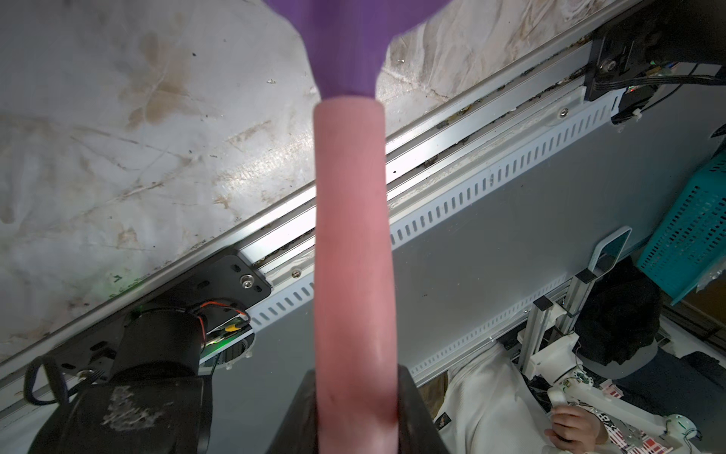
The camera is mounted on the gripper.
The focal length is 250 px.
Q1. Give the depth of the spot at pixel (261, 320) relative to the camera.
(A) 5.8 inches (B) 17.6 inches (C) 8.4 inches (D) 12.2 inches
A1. (D)

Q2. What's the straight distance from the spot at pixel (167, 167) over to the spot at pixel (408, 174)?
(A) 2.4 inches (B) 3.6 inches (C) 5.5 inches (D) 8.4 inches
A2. (D)

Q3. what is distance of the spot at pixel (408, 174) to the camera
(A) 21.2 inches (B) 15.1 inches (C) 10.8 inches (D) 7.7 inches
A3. (C)

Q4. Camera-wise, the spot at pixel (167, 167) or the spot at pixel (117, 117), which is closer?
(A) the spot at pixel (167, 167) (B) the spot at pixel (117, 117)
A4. (B)

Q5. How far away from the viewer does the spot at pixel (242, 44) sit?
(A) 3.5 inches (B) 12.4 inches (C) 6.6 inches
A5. (C)

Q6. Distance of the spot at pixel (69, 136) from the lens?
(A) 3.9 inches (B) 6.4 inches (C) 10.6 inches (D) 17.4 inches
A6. (B)

